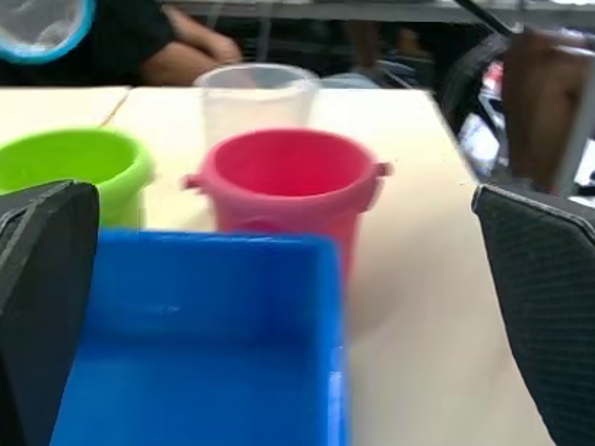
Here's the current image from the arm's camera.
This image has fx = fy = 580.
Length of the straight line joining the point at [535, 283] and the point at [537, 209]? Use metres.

approx. 0.011m

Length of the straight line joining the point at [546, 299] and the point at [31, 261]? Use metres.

approx. 0.067m

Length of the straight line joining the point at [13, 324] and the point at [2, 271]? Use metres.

approx. 0.006m

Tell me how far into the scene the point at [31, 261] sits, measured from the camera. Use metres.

approx. 0.064m

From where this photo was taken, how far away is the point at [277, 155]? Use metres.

approx. 0.389m

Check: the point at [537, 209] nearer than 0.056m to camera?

no

